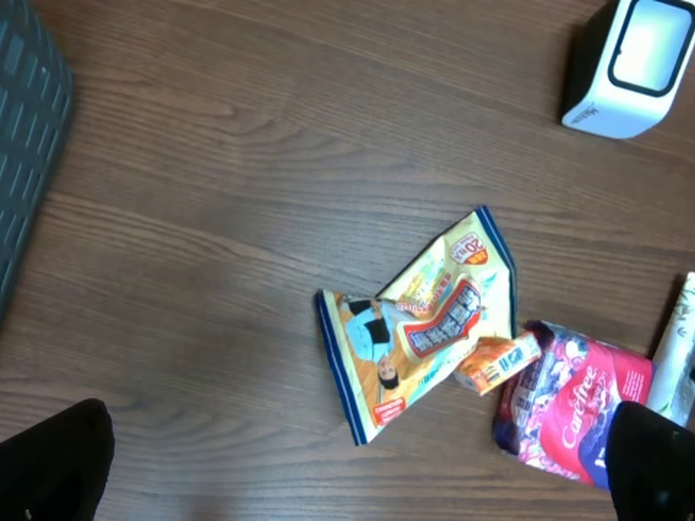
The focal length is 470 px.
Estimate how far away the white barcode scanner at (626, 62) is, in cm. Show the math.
Actual span ≈ 10.5 cm
Edges: (574, 49), (681, 76)
Span in the image = √((681 − 574)² + (76 − 49)²) = 110 px
Distance = focal length × actual span ÷ span in the image = 470 × 10.5 ÷ 110 = 44.9 cm
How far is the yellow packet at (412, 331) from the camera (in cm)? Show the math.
Actual span ≈ 19.8 cm
Edges: (333, 373), (516, 276)
Span in the image = √((516 − 333)² + (373 − 276)²) = 207 px
Distance = focal length × actual span ÷ span in the image = 470 × 19.8 ÷ 207 = 45.0 cm
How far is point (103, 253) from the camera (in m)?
0.424
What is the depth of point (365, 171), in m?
0.468
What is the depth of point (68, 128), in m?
0.417
